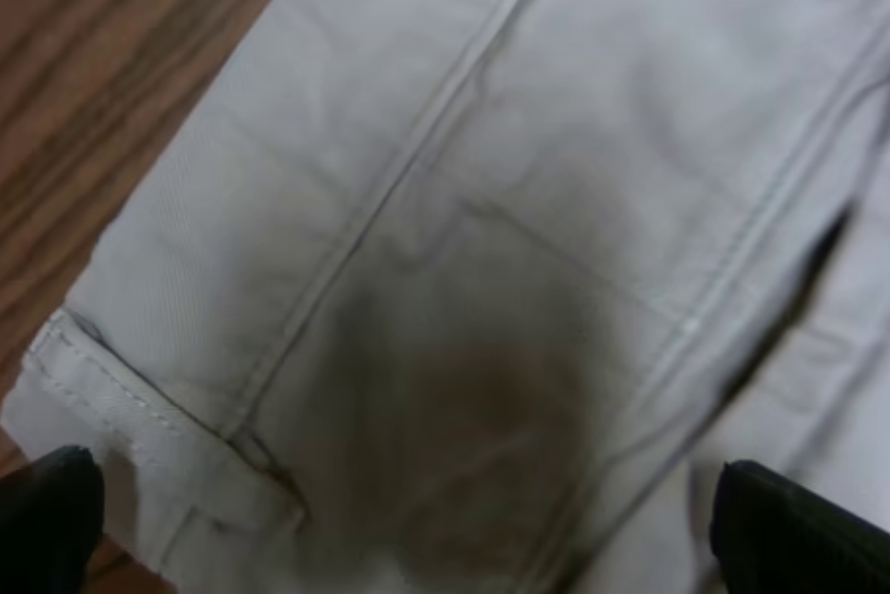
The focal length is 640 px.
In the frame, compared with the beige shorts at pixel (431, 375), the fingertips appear lower.
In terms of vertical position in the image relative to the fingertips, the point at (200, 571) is further down.
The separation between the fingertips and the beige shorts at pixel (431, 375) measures 1.4 inches.
